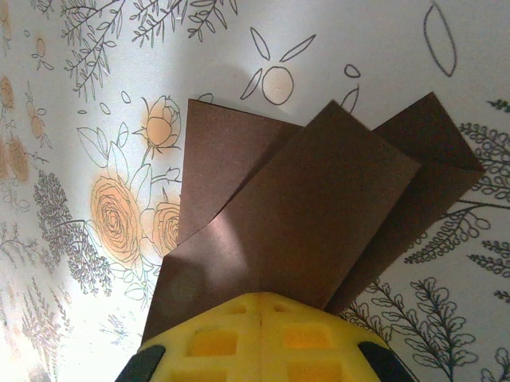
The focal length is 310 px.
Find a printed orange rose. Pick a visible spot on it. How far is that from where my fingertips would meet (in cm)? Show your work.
Where the fingertips would meet: pixel (261, 309), depth ≈ 9.3 cm
Printed orange rose: pixel (115, 214), depth ≈ 13.4 cm
Ahead = object depth − fingertip depth = 13.4 − 9.3 = 4.1 cm
Right of the fingertips ≈ -6.3 cm
Down from the fingertips ≈ -2.5 cm
Distance = √(ahead² + right² + down²) = √(4.1² + (-6.3)² + (-2.5)²) = 7.9 cm
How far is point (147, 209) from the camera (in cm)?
12.0
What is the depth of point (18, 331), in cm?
27.7
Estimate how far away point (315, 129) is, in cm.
7.1
